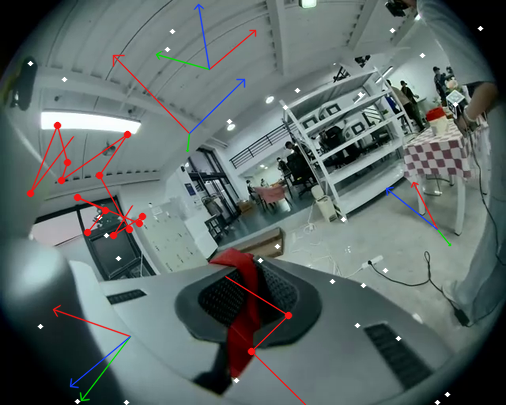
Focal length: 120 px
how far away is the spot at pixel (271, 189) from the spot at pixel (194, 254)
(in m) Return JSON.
{"estimate_m": 2.26}
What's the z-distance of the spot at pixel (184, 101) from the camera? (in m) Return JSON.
{"estimate_m": 1.36}
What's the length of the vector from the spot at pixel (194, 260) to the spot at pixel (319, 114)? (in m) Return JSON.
{"estimate_m": 3.39}
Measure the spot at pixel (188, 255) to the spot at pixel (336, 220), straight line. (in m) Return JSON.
{"estimate_m": 2.74}
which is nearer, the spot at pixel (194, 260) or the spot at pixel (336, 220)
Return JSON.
{"estimate": "spot at pixel (336, 220)"}
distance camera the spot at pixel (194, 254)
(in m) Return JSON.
{"estimate_m": 2.18}
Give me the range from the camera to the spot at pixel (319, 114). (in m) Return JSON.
{"estimate_m": 1.43}
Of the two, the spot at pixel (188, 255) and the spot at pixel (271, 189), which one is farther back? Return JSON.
{"estimate": "spot at pixel (271, 189)"}
